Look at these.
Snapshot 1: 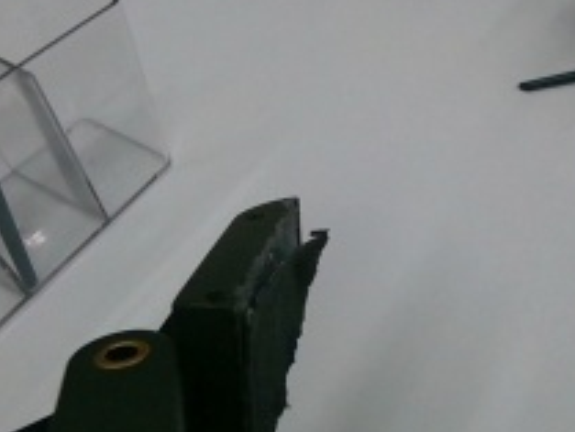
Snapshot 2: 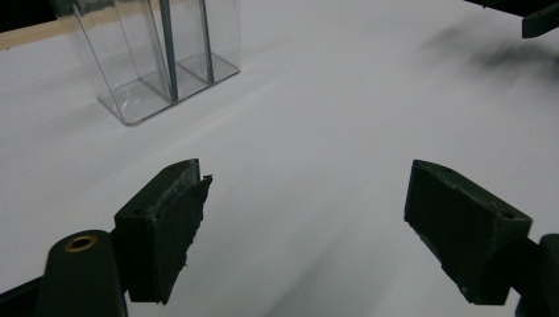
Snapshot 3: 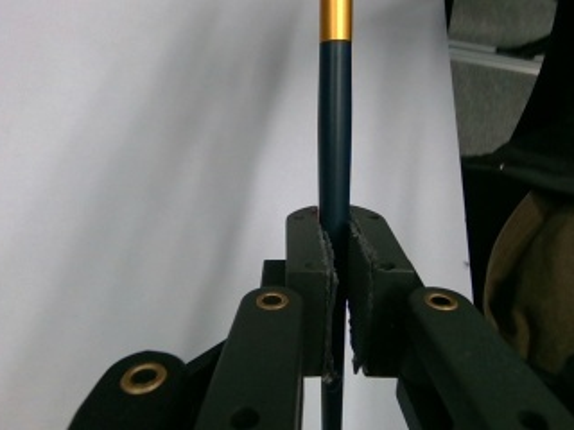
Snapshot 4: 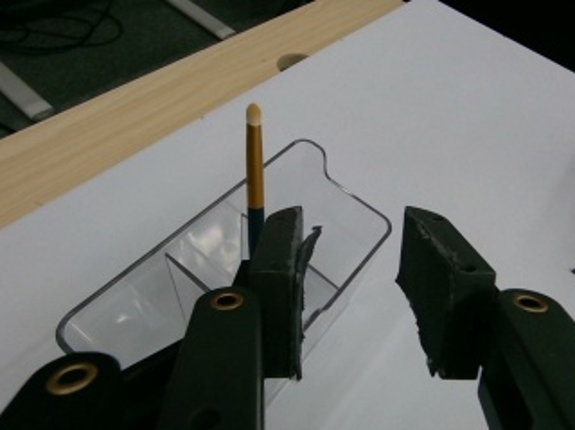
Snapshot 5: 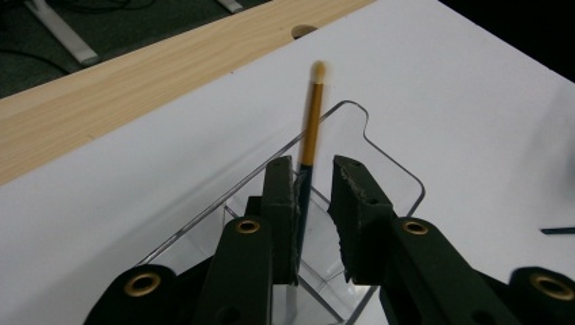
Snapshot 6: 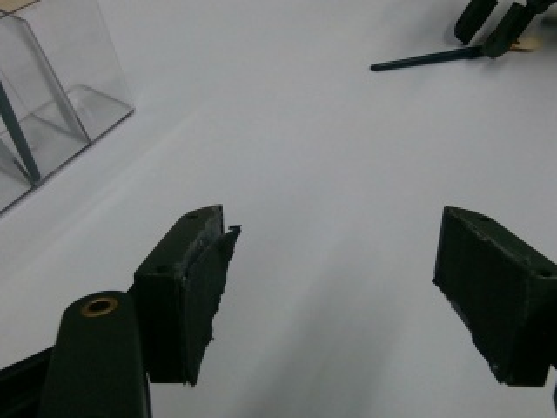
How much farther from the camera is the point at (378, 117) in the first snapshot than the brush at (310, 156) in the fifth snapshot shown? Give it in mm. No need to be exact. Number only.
185
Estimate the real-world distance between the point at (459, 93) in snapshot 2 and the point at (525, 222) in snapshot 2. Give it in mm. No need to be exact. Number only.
286
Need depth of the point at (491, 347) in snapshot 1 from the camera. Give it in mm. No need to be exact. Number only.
221
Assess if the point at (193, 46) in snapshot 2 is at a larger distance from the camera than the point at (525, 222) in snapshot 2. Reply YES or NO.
YES
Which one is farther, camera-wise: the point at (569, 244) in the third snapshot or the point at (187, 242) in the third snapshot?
point at (569, 244) in the third snapshot
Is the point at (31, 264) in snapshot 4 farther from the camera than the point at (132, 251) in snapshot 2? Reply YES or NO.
YES
